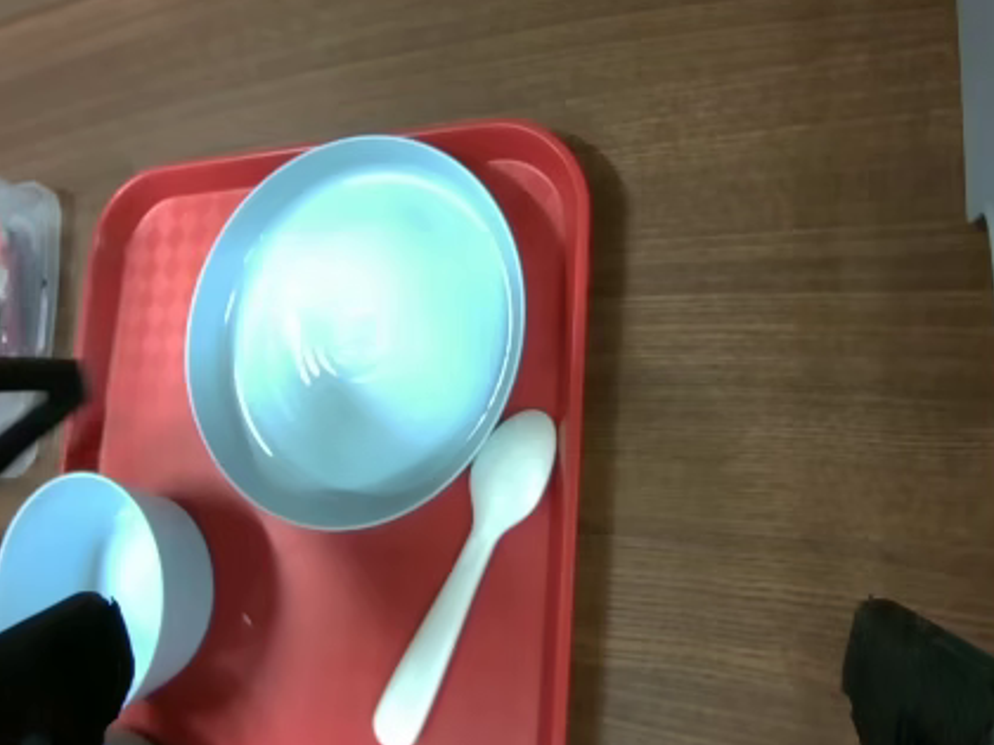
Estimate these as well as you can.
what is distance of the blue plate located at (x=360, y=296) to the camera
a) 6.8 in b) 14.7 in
b
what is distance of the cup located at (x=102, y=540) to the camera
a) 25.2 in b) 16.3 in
b
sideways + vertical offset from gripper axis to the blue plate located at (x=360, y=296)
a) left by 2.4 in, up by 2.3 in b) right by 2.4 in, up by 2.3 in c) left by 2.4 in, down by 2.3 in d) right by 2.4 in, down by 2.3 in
c
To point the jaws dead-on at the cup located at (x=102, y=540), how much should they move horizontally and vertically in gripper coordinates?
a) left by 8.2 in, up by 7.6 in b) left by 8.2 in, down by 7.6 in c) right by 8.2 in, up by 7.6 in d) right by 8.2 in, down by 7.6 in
b
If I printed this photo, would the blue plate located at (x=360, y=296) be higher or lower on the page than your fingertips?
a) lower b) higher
b
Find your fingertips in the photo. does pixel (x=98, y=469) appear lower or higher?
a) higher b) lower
a
